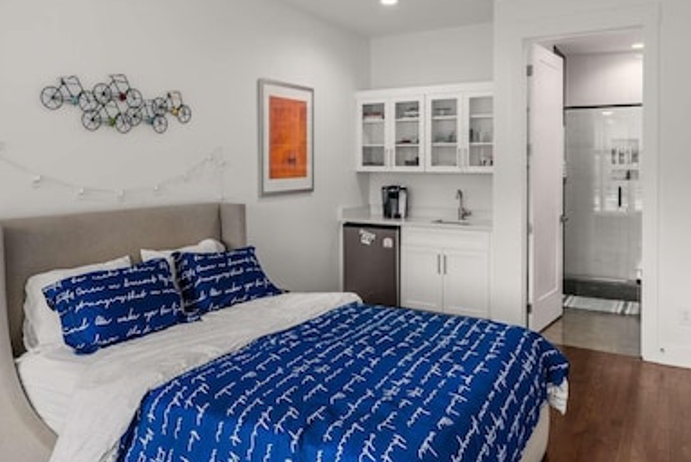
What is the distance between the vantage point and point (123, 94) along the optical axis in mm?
3315

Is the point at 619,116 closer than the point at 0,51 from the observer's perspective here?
No

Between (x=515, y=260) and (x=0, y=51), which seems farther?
(x=515, y=260)

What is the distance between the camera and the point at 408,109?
214 inches

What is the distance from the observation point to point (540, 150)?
478 cm

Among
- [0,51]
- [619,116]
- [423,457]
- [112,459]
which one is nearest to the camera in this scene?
[423,457]

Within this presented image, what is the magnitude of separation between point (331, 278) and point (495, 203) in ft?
5.36

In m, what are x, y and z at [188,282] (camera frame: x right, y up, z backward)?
(-0.87, -0.28, -3.24)

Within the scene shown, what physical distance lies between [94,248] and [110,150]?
585 millimetres

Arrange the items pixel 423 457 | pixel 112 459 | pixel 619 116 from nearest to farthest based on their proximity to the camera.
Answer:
pixel 423 457, pixel 112 459, pixel 619 116

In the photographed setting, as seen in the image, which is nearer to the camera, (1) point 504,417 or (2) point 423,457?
(2) point 423,457

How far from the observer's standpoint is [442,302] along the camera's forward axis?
198 inches

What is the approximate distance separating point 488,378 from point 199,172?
2426 mm

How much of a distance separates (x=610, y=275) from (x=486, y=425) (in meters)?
4.75

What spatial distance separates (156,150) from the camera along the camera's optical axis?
3.56 meters

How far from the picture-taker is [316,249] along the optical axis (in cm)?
513

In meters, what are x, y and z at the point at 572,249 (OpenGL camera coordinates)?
(2.45, -0.19, -6.33)

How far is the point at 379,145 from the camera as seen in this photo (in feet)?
18.4

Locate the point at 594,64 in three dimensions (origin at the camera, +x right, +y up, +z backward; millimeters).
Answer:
(2596, 1746, -5967)

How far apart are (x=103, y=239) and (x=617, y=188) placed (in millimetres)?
5089

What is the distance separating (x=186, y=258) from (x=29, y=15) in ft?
4.86

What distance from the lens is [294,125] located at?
4752 millimetres

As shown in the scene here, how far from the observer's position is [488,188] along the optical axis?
17.9ft
